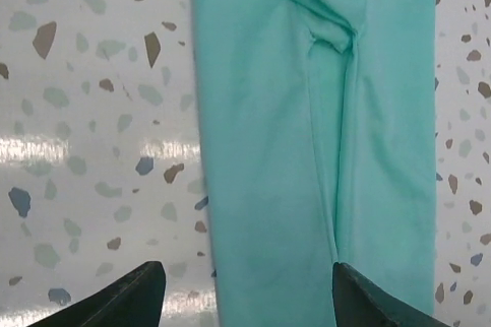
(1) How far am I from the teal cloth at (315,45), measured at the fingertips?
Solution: 27.0 cm
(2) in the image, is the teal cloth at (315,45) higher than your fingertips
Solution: yes
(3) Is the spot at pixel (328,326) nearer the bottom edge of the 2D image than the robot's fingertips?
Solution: yes
